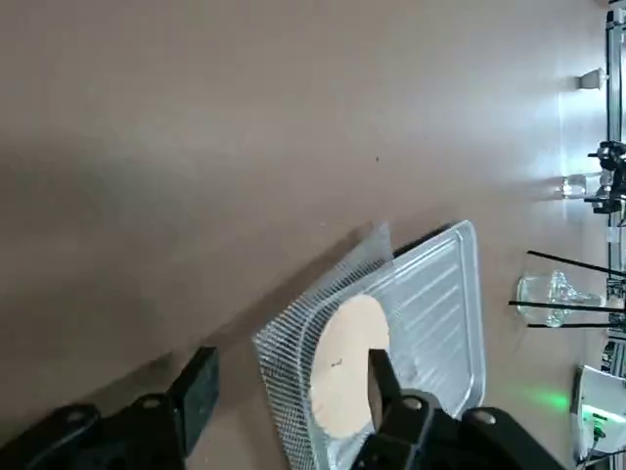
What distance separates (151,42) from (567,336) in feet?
3.235

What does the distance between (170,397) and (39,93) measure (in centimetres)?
10.5

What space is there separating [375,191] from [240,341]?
14.1cm

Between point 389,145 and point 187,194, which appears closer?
point 187,194

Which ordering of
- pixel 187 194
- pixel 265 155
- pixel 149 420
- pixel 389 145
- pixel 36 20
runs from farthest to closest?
pixel 389 145, pixel 265 155, pixel 187 194, pixel 36 20, pixel 149 420

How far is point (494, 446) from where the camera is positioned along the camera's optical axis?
0.086 metres

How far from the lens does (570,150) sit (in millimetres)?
838

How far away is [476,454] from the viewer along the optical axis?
3.61 inches

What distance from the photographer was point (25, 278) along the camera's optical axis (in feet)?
0.393

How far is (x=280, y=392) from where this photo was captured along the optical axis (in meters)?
0.200

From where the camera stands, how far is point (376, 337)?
245mm

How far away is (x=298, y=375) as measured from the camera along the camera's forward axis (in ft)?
0.635

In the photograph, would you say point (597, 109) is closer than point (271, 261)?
No

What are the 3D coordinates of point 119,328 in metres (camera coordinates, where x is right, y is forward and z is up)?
(-0.073, 0.141, -0.033)

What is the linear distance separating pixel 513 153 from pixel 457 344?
11.46 inches

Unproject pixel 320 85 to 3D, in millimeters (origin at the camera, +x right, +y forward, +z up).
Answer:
(3, 222, 91)

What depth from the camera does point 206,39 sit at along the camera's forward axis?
166mm

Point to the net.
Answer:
[293,334]
